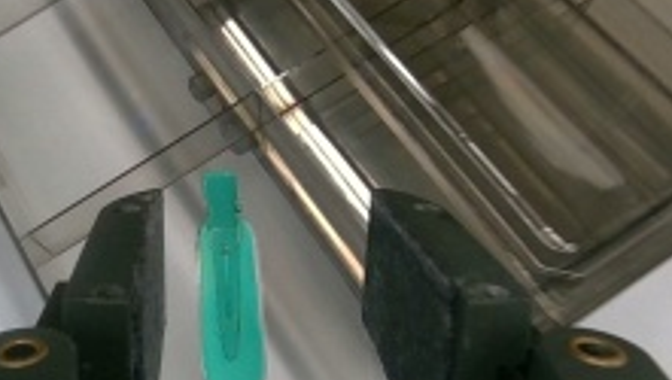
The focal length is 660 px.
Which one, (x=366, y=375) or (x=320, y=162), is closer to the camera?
(x=366, y=375)

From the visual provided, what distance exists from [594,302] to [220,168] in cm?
14.9

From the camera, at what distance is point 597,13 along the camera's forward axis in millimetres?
282

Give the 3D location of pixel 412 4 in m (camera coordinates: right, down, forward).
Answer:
(0.029, -0.075, 0.278)

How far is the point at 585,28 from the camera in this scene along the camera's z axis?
0.913ft

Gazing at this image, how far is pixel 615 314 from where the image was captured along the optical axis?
0.771ft

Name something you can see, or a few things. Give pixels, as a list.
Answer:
- box (545, 278)

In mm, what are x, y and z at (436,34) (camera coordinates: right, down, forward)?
(38, -61, 273)

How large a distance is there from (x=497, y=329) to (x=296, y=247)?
0.164m

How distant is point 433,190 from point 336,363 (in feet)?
0.234

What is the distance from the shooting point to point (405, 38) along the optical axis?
10.69 inches

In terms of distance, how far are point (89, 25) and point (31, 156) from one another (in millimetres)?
64

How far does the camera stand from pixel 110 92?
25.7 centimetres

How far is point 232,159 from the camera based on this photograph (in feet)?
0.812

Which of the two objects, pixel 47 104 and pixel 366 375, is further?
pixel 47 104

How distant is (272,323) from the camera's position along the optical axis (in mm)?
223

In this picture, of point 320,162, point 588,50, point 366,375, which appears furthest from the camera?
point 588,50

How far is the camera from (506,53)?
27.1 centimetres
